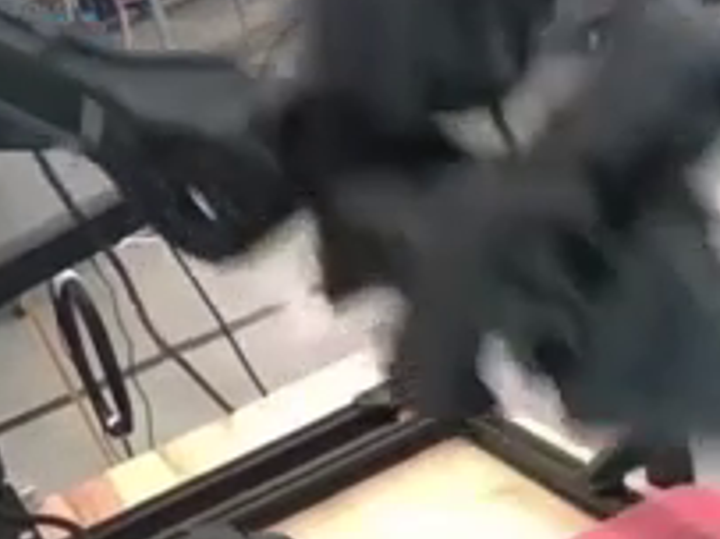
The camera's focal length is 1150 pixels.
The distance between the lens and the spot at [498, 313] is 33.7 cm.
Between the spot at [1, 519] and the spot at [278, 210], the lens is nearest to the spot at [278, 210].
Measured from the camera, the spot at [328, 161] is 39.8 cm away.
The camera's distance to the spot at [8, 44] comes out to 47.5 cm.
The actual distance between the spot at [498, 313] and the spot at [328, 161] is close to 9.2 cm.
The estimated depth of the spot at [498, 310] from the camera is 33.7 cm.
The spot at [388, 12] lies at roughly 36.4 cm from the camera.
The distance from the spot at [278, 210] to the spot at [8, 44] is 14.8 cm.
